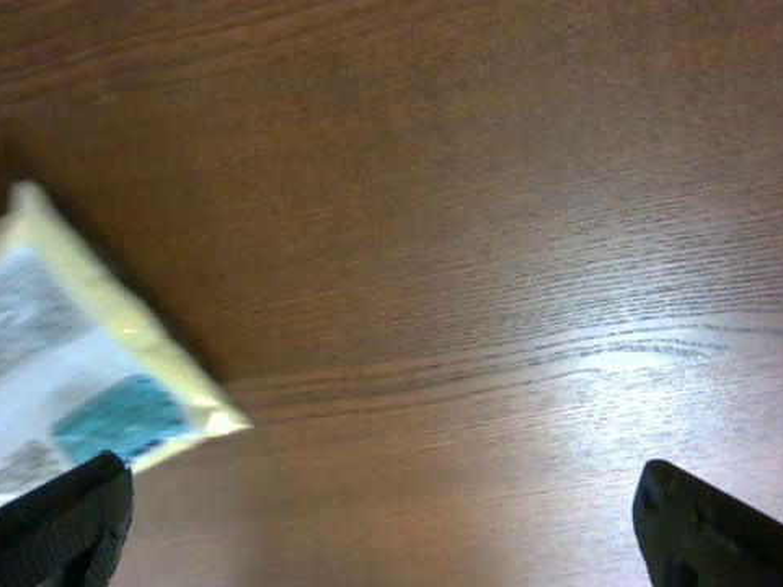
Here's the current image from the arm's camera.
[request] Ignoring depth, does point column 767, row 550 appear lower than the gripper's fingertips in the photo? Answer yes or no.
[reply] Yes.
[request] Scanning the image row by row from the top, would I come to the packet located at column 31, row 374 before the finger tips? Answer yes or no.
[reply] Yes.
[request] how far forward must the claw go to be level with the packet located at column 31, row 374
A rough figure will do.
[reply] ~5in.
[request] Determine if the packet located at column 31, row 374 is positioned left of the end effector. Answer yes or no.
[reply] Yes.
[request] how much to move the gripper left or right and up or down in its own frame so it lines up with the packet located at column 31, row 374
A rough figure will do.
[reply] Left 6in and down 2in.
